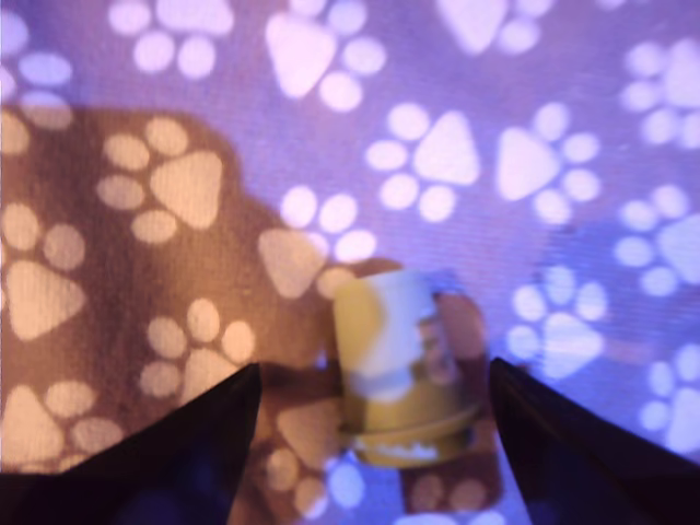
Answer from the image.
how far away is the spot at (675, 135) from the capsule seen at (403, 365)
11.2 cm
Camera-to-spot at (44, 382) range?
12.8 cm
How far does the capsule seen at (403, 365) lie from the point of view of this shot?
11.6 cm
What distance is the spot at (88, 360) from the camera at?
13.0 cm
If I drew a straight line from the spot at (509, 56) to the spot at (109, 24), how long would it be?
11.0 cm
